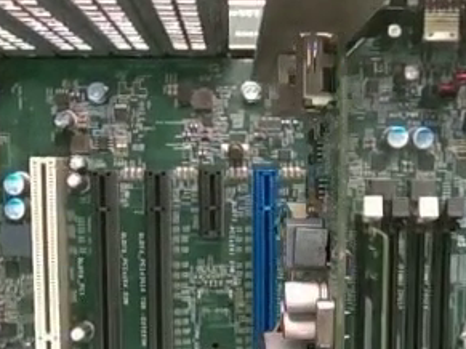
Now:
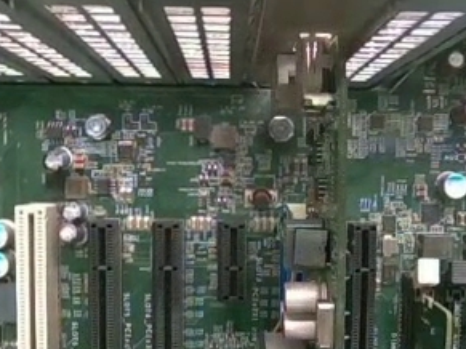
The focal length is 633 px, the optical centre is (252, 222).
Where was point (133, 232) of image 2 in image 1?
[128, 181]
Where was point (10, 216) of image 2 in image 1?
[25, 168]
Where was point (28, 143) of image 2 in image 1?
[39, 107]
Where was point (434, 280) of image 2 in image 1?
[378, 214]
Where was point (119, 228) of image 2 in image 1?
[116, 177]
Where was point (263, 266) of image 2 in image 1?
[237, 208]
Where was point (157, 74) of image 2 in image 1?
[146, 46]
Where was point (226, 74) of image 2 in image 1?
[202, 45]
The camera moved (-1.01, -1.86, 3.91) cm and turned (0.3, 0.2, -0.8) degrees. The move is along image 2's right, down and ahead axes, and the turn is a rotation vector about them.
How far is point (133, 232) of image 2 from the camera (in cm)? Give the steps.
In image 1: (128, 181)
Lens distortion: small
Corrected for the turn = (128, 181) rotated by (-0.3, -0.2, 0.8) degrees = (126, 183)
Parallax in y = 183 - 232 = -49 px
Pixels from centre = 183 - 222 = -39 px
Depth = (focal length · move down - pixels from centre · move ahead) / parallax = (633 · (-1.86) - (-39) · 3.91) / (-49) = (-1177.38 - (-152.49)) / (-49) = -1024.89 / (-49) = 20.9 cm
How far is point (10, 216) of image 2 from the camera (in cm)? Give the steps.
In image 1: (25, 168)
Lens distortion: small
Corrected for the turn = (25, 168) rotated by (-0.3, -0.2, 0.8) degrees = (23, 168)
Parallax in y = 168 - 216 = -48 px
Pixels from centre = 168 - 222 = -54 px
Depth = (focal length · move down - pixels from centre · move ahead) / parallax = (633 · (-1.86) - (-54) · 3.91) / (-48) = (-1177.38 - (-211.14)) / (-48) = -966.24 / (-48) = 20.1 cm
